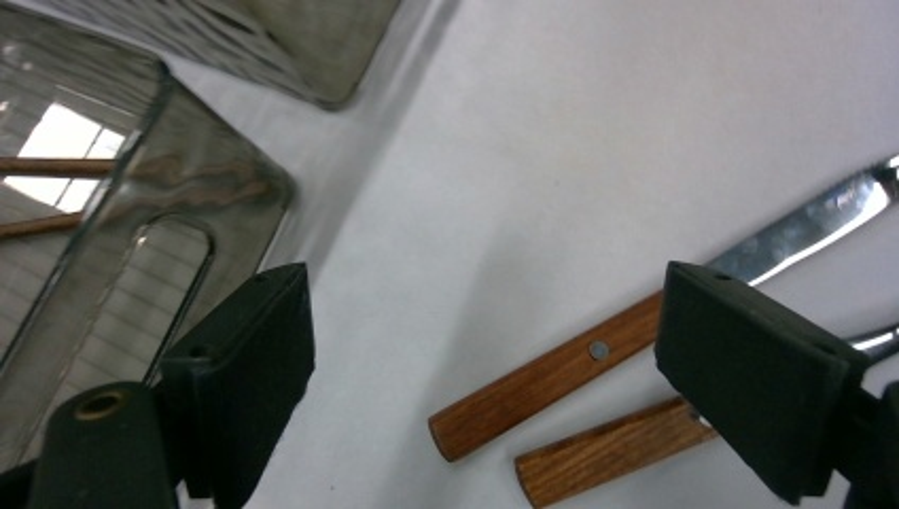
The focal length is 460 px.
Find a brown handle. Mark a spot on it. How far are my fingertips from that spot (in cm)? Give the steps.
Where the fingertips would meet: pixel (491, 281), depth ≈ 11.2 cm
Brown handle: pixel (482, 416), depth ≈ 15.0 cm
Forward = object depth − fingertip depth = 15.0 − 11.2 = 3.8 cm
Right of the fingertips ≈ 0.1 cm
Down from the fingertips ≈ 4.7 cm
Distance = √(forward² + right² + down²) = √(3.8² + 0.1² + 4.7²) = 6.0 cm
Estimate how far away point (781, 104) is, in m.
0.17
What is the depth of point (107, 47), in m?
0.12
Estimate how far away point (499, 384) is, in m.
0.15
